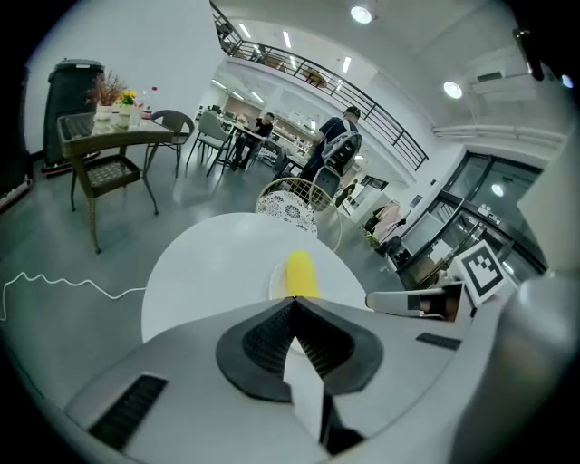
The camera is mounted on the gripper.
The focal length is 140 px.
(1) Work out how far the surface at (305, 215) is from the camera's viewpoint. [metres] Number only.
Solution: 0.87
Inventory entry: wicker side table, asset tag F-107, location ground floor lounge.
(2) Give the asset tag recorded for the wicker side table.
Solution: The asset tag is F-107.
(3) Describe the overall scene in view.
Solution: A gripper reaches over a white table in a bright indoor space with a grey floor and a railed upper level. Other tables and chairs stand around the room, with people in the background. There are large dark-framed glass panels on the right.
(4) Given 4 m, is the point at (263, 126) nearer the camera than that? True or false?
Solution: True
(5) Estimate the real-world distance between the point at (263, 126) and the point at (300, 273). [metres] Number only.
Solution: 3.19
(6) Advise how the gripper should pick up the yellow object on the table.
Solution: Close the jaws gently around its sides and lift it straight up.
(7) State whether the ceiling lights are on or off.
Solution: The ceiling lights are on.
